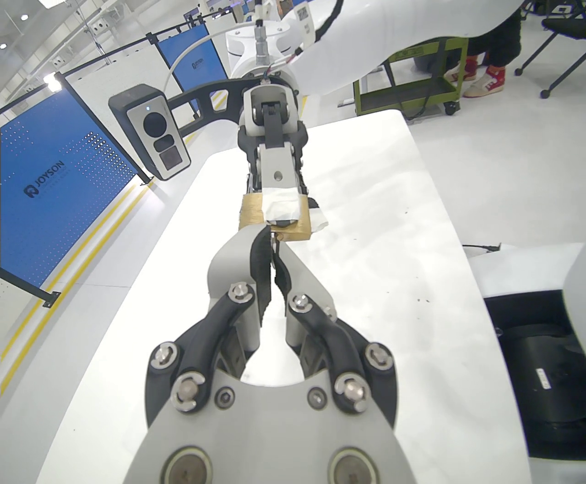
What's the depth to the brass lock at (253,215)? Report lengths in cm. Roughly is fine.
14
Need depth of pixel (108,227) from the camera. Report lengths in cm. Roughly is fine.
206
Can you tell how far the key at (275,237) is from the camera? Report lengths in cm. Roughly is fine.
13
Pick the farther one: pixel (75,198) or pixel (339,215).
pixel (75,198)
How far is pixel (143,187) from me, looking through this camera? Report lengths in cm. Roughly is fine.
240
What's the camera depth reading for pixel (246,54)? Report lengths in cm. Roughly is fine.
21
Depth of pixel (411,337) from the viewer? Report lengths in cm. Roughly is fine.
24
